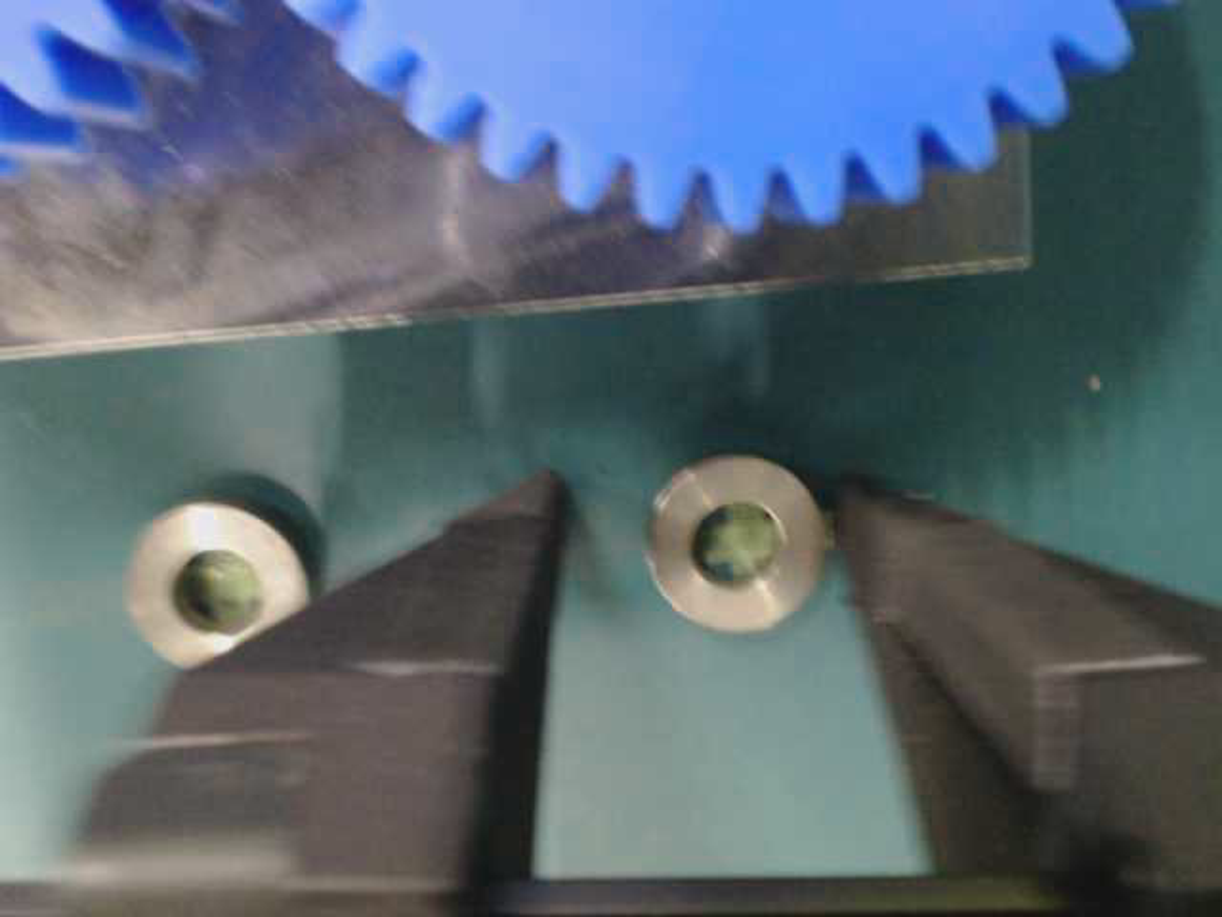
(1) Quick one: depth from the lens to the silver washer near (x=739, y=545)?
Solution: 16.9 cm
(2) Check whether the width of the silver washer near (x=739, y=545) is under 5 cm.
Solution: yes
